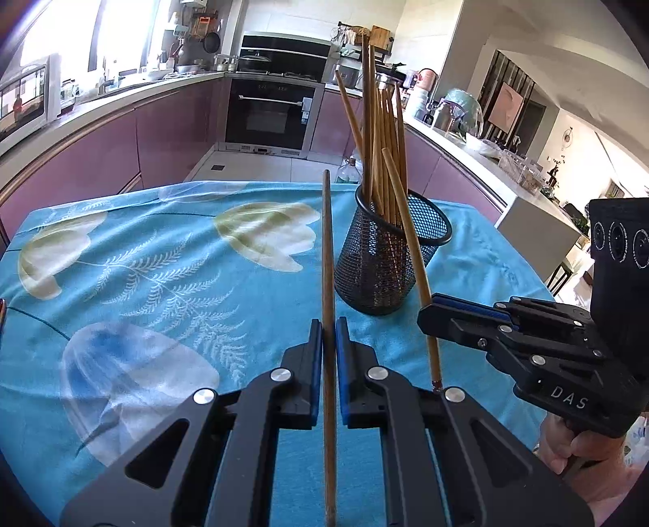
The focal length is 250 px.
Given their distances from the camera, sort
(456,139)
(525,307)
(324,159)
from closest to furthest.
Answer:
(525,307)
(456,139)
(324,159)

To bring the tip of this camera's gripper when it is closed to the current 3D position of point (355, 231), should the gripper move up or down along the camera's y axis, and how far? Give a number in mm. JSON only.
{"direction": "up", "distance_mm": 60}

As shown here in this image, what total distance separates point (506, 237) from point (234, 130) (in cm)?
231.7

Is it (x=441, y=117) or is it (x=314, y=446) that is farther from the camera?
(x=441, y=117)

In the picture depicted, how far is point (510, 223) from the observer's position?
566 millimetres

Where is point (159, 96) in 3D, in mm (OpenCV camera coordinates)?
(-798, -789, 789)

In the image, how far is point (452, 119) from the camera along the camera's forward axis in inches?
42.49

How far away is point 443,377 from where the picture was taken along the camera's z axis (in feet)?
0.646

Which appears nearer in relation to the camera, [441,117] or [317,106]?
[441,117]

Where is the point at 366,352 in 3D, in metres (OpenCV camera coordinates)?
(0.017, 0.037, 0.098)

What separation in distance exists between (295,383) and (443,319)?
86 mm

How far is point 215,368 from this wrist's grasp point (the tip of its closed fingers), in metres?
0.099

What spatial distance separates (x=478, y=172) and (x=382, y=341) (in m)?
0.705

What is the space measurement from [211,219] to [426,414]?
288 millimetres

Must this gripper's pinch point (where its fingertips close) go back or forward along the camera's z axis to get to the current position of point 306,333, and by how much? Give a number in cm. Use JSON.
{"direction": "forward", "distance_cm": 7.4}

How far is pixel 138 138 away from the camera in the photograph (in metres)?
0.743

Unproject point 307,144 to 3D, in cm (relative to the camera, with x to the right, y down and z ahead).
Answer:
(-18.8, -113.3, 221.9)

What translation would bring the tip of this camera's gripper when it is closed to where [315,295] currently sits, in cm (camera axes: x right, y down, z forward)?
(-1.0, -0.3, 10.7)

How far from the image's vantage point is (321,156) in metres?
2.323

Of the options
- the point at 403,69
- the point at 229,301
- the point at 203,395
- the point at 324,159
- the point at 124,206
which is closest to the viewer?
the point at 203,395

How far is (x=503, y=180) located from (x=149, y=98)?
140.1cm

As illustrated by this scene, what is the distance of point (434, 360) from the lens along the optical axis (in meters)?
0.133

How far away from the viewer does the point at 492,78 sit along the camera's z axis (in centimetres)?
215.6

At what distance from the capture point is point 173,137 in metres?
1.119

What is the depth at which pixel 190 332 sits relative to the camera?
0.573 feet

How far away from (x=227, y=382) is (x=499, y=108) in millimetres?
4135

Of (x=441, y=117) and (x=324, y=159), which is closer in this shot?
(x=441, y=117)
